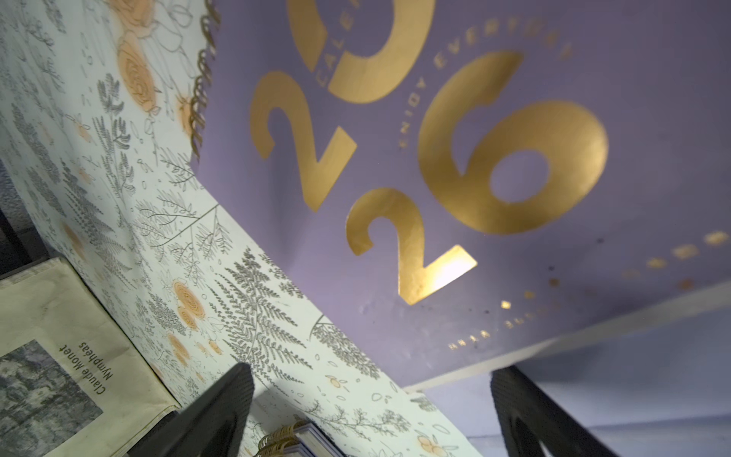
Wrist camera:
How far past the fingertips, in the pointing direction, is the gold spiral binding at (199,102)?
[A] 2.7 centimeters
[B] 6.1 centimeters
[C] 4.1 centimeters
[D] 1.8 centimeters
B

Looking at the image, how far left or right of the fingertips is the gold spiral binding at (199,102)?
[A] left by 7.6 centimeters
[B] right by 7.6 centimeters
A

